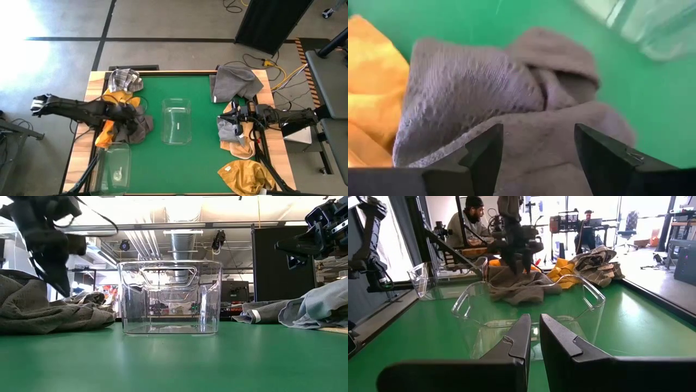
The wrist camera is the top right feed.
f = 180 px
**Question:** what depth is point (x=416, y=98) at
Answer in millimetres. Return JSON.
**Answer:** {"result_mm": 126}

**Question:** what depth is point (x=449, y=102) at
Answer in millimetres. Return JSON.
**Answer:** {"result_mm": 126}

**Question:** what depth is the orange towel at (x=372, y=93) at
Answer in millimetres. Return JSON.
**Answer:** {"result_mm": 154}

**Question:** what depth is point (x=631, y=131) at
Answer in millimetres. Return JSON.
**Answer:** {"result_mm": 147}

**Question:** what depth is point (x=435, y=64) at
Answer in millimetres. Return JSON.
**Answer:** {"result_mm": 131}

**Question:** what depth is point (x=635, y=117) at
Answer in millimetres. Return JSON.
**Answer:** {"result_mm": 205}

